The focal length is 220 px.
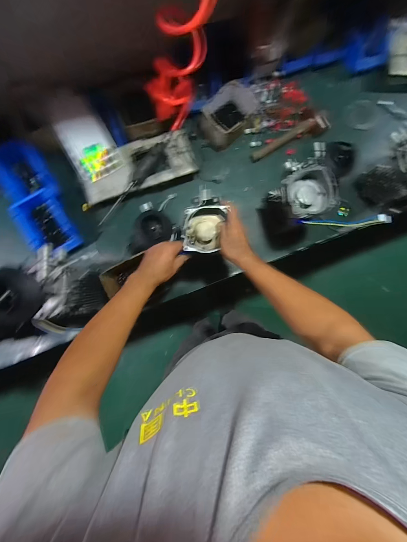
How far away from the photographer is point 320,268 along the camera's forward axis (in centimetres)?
127.6

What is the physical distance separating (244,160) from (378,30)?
613 mm

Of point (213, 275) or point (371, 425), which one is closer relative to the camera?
point (371, 425)

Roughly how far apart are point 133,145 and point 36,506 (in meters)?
0.776

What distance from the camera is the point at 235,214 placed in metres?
0.521

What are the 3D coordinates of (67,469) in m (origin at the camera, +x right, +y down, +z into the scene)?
(-0.126, 0.184, 0.205)

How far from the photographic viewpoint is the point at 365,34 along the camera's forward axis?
74.1cm

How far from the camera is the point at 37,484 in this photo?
0.190m

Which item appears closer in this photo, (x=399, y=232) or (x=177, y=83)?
(x=177, y=83)

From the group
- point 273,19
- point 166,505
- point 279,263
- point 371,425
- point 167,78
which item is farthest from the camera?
point 279,263

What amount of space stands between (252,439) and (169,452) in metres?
0.073

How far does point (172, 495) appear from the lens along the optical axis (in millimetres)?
160

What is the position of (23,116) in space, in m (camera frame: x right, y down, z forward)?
(-0.531, -0.457, 0.656)

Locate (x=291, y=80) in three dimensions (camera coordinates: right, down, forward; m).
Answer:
(0.301, -0.657, 0.764)

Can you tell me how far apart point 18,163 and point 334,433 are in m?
0.952

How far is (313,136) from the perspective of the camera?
75.7 centimetres

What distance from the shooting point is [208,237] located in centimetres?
55.1

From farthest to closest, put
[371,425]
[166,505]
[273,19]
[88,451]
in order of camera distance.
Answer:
1. [273,19]
2. [88,451]
3. [371,425]
4. [166,505]

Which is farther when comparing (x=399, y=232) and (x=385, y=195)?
(x=399, y=232)

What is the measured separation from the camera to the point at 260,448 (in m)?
0.171

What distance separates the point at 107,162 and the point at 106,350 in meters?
0.571

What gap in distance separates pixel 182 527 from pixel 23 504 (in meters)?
0.132

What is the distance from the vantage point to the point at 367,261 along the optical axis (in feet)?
5.133
